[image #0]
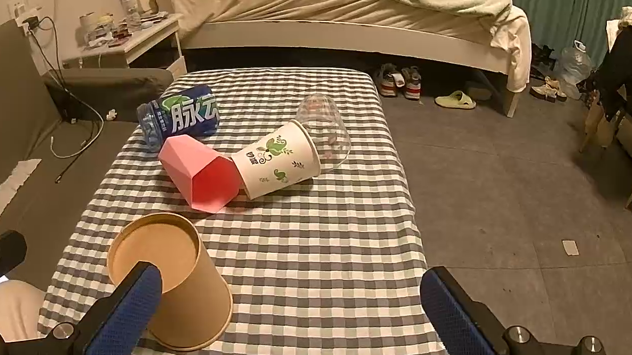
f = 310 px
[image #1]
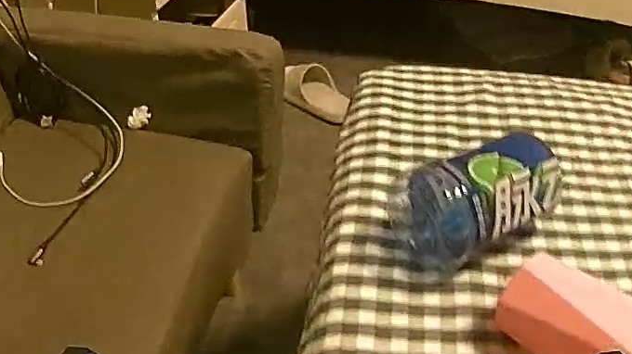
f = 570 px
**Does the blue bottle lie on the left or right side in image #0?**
left

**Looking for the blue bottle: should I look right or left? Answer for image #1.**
right

